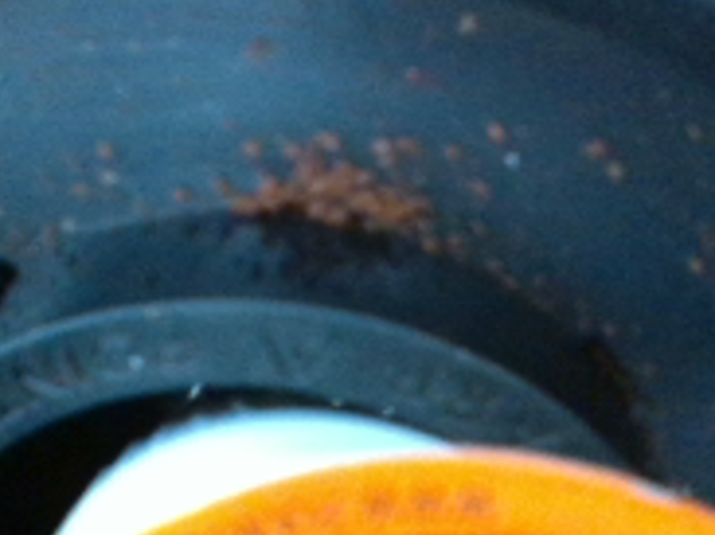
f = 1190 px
the surface at (294,44) distance from viewpoint ... 7 centimetres
straight-line distance the surface at (181,64) to the surface at (529,228) ... 2 centimetres
lens-to-surface at (529,228) distance ... 7 centimetres
the surface at (474,169) observed depth ... 7 centimetres
camera depth of the surface at (181,64) ... 7 centimetres
the surface at (263,341) range from camera ... 7 centimetres
the surface at (420,216) depth ... 7 centimetres
the surface at (462,329) observed depth ... 7 centimetres
